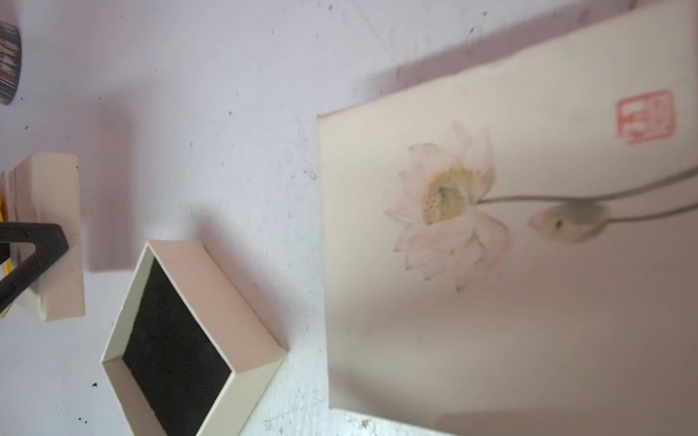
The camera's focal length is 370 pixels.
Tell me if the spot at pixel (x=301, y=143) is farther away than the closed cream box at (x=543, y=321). yes
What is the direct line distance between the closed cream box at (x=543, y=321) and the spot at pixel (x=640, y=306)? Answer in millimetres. approx 18 millimetres
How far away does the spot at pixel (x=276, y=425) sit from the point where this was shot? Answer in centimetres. About 17.1 centimetres from the camera.
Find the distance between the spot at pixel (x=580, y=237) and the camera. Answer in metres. Somewhere near 0.087 metres.
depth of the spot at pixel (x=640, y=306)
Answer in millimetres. Looks like 81 millimetres.
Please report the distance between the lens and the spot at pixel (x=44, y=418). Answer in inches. I'd say 12.3 inches.
